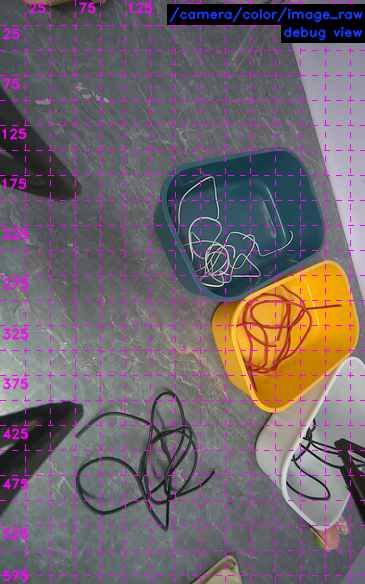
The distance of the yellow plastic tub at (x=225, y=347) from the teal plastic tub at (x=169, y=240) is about 15.4 centimeters.
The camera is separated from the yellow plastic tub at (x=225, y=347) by 27.4 centimeters.
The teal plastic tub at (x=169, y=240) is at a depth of 23.8 centimeters.
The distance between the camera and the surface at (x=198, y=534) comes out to 29.0 centimeters.
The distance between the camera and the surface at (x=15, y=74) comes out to 22.1 centimeters.
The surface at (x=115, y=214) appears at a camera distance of 25.8 centimeters.
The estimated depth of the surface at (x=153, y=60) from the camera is 28.8 centimeters.
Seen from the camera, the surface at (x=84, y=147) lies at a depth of 24.6 centimeters.
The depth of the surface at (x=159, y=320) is 27.7 centimeters.
